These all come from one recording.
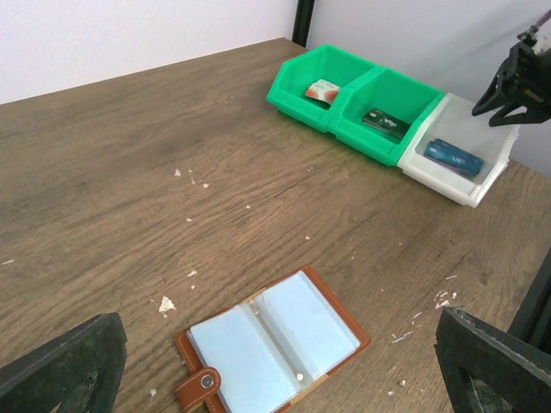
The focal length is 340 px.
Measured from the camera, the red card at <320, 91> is 64 cm away.
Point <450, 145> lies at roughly 58 cm from the camera.
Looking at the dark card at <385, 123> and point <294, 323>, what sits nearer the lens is point <294, 323>.
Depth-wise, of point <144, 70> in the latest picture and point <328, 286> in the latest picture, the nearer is point <328, 286> in the latest picture.
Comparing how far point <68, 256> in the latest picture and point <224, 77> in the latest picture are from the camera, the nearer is point <68, 256> in the latest picture.
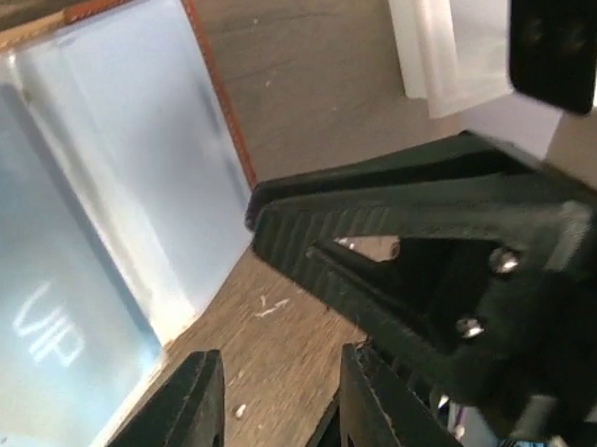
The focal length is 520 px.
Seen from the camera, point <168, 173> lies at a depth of 16 cm.
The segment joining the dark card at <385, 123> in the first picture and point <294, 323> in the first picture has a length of 43 cm.
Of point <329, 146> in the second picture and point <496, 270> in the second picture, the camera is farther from point <329, 146> in the second picture.
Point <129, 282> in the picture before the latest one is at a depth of 34 cm.
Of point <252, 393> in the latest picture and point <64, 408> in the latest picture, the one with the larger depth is point <252, 393> in the latest picture.
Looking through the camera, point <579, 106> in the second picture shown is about 14 cm away.
